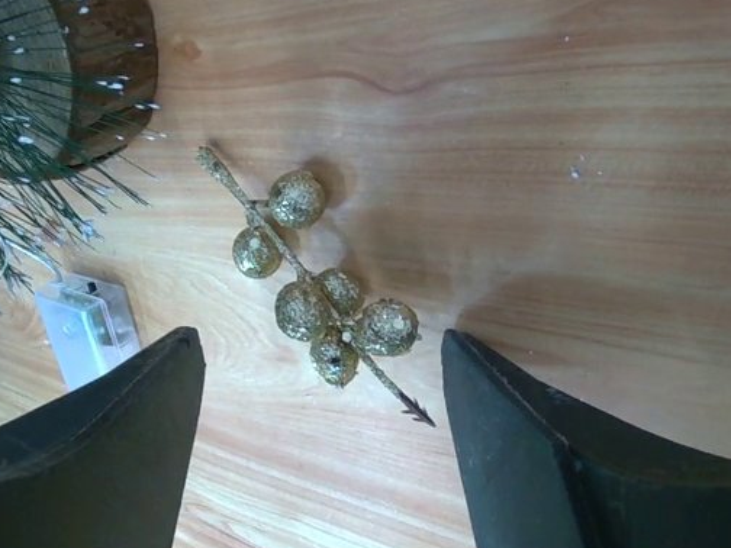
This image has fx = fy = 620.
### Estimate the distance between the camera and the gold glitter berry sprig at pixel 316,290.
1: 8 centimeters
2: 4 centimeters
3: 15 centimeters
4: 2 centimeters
3

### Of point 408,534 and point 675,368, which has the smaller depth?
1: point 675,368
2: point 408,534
1

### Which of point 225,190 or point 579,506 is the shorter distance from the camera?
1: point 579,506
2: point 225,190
1

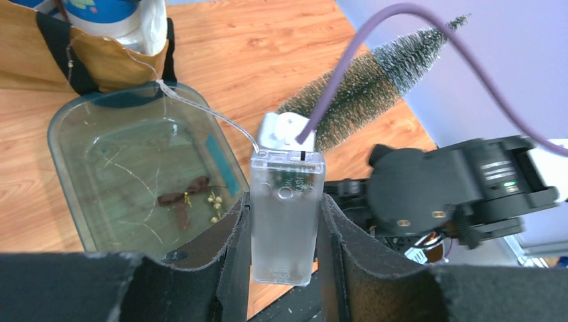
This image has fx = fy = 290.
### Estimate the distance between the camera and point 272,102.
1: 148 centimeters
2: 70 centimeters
2

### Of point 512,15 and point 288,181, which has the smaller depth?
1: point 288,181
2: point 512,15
1

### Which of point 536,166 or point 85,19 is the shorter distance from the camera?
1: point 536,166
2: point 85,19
1

